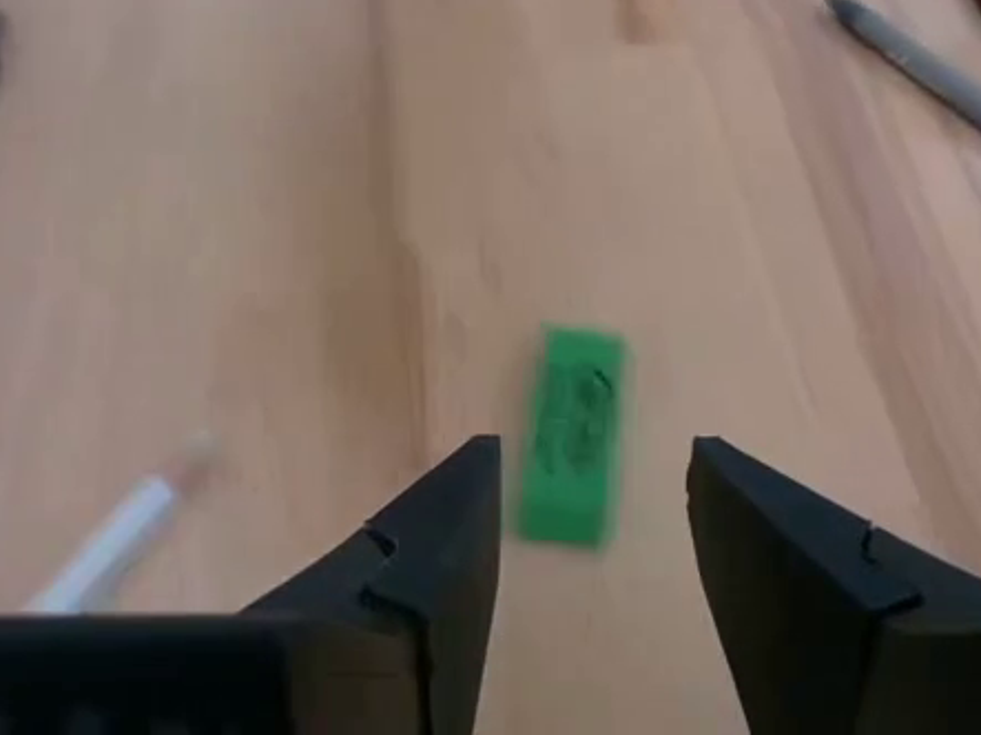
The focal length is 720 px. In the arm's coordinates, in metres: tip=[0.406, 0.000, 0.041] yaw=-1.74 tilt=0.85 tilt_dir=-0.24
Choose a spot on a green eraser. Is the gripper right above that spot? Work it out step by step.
Green eraser: pixel (574, 437)
Going straight down, the gripper lands at: (569, 530)
Offset right in the image ≈ 0.002 m
Offset up in the image ≈ 0.020 m
Image right, in the arm's axes = (cos(yaw), sin(yaw)) = (cos(-1.74), sin(-1.74)) = (-0.168, -0.986)
Image up, in the arm's axes = (-sin(yaw), cos(yaw)) = (0.986, -0.168)
Move = offset right × image right + offset up × image up = 0.002 × (-0.168, -0.986) + 0.020 × (0.986, -0.168) = (0.019, -0.005) m
Goal = tip + move = (0.406, 0.000) + (0.019, -0.005) = (0.425, -0.005) m
Distance to move = √(0.019² + (-0.005)²) = 0.01965 m
Lined up (within 0.02 m)? 0.01965 < 0.02, so yes
